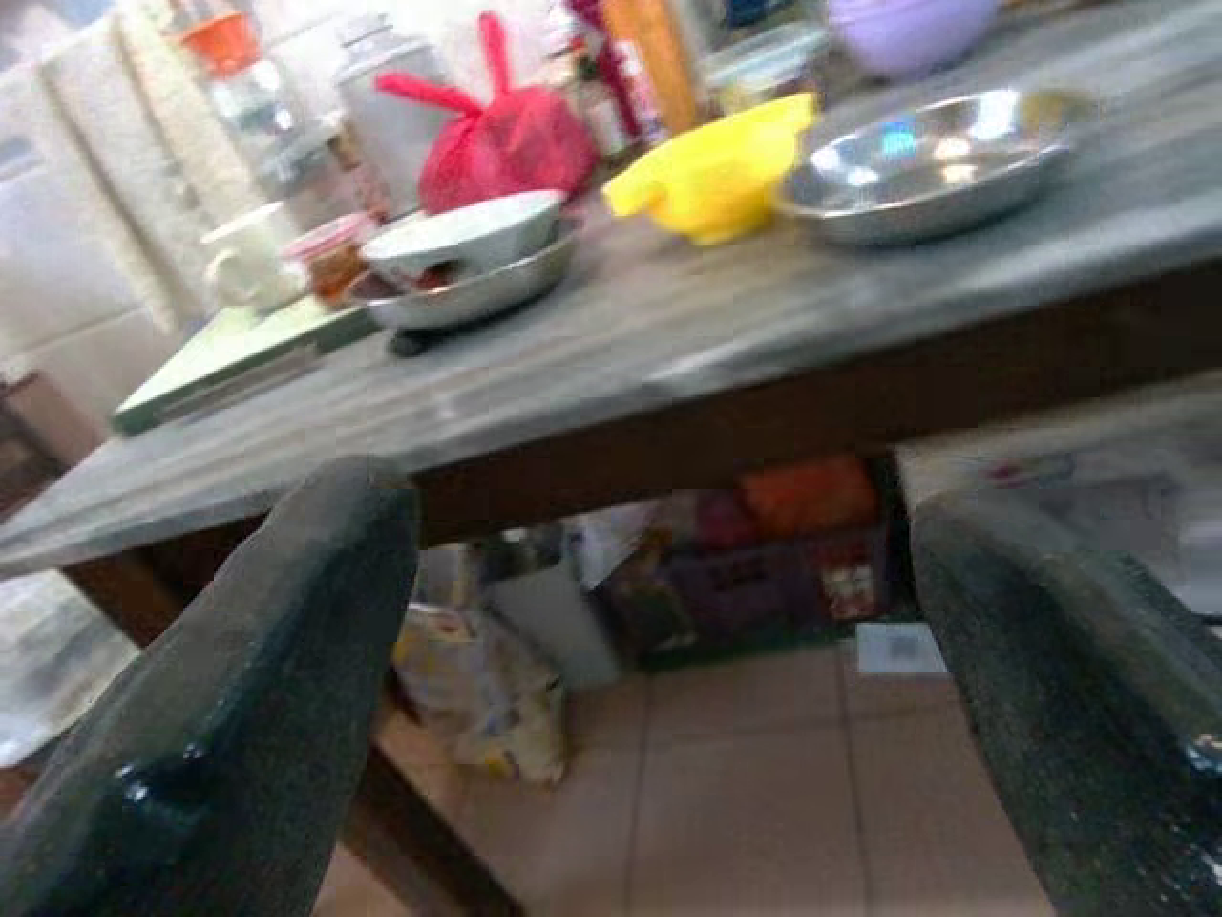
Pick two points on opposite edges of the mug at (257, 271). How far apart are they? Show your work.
Physical size ≈ 8.6 cm
Edge pixels: (236, 220), (273, 307)
Apparent size = √((273 - 236)² + (307 - 220)²) = 95 px
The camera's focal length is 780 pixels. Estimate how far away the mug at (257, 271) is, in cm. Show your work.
Distance from the camera = focal length · physical size / apparent size = 780 · 8.6 / 95 = 70.6 cm
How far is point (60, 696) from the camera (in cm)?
90.1
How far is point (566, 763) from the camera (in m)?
1.136
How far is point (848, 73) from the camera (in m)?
0.690
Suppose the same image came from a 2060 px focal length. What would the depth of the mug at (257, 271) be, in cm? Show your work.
Distance from the camera = focal length · physical size / apparent size = 2060 · 8.6 / 95 = 186.5 cm
